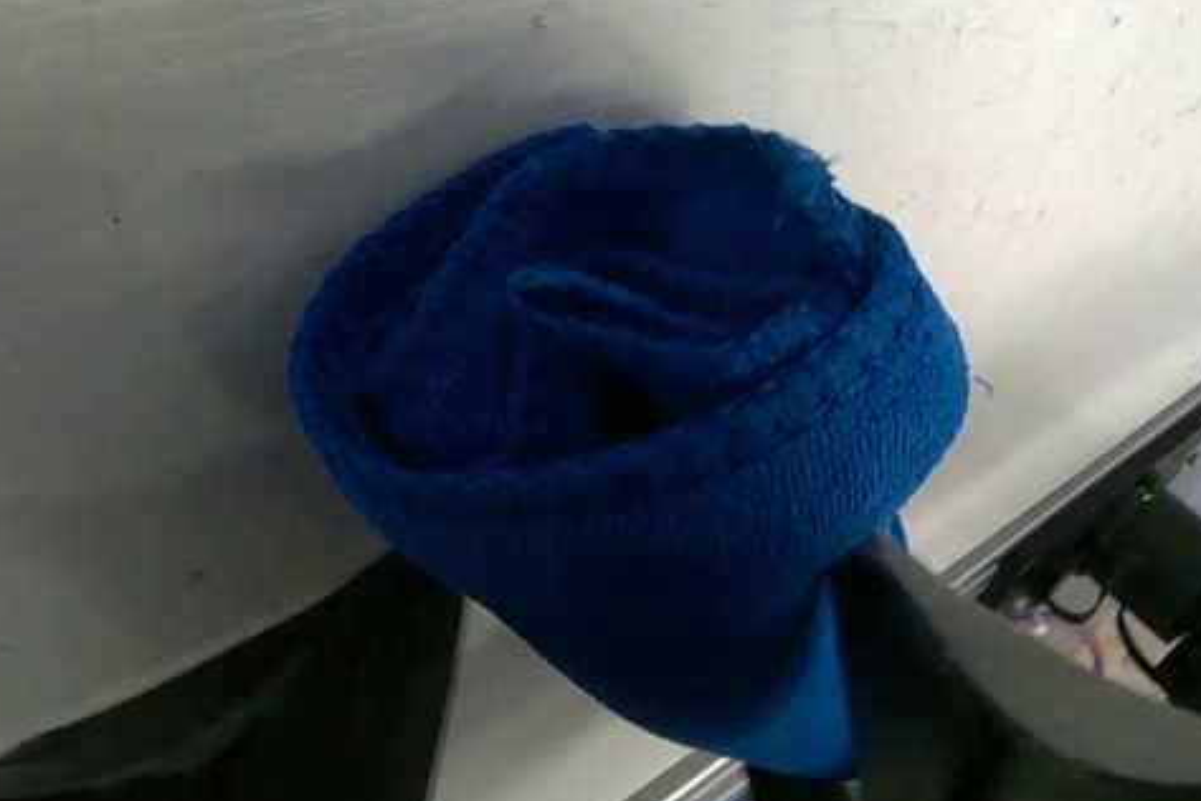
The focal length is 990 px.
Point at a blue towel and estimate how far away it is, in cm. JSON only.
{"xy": [629, 376], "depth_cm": 9.7}
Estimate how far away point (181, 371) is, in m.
0.102
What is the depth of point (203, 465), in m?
0.112
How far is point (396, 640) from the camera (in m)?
0.108
